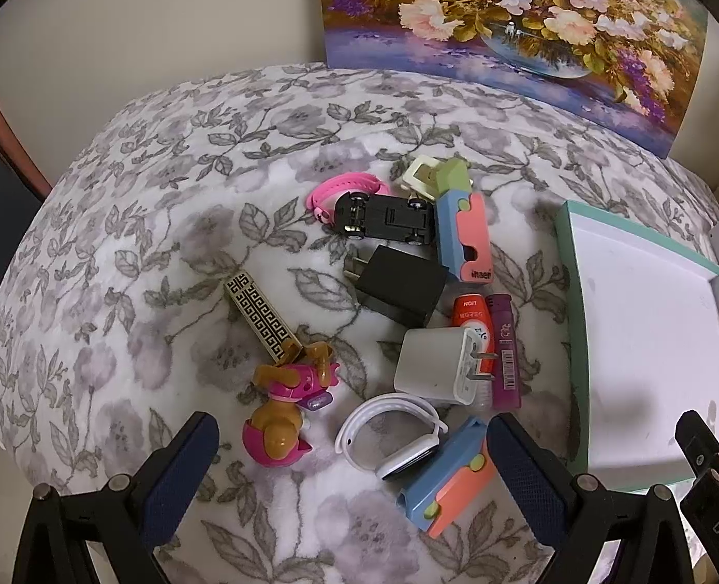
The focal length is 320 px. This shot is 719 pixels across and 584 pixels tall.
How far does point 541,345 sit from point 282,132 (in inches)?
13.48

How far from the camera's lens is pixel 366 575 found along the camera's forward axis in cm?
13.8

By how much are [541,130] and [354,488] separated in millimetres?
435

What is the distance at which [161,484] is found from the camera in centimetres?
5.9

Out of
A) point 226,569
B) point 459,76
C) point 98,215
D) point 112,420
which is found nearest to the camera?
point 226,569

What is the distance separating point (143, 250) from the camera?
0.867 feet

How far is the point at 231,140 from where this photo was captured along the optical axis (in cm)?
33.6

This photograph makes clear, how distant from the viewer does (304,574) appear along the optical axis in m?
0.139

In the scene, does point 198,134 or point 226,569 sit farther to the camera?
point 198,134

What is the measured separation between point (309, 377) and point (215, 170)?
0.265m

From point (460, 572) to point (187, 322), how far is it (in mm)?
272

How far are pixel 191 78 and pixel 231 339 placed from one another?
23.34 inches

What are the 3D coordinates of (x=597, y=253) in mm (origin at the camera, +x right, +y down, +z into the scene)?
(221, -42, 234)

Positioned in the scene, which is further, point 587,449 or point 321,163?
point 321,163

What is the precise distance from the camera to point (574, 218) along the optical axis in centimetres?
23.8

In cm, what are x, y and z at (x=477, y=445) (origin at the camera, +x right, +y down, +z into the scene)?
(6.6, 8.4, 15.3)

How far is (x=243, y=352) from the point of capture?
21.3 centimetres

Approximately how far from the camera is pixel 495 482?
16.3 cm

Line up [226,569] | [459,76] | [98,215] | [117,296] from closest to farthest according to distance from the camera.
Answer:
[226,569]
[117,296]
[98,215]
[459,76]

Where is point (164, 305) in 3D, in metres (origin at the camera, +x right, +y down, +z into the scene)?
(-0.166, 0.008, 0.234)

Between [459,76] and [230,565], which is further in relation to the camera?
[459,76]

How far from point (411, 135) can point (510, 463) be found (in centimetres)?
30.5

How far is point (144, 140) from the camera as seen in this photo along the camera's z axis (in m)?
0.377
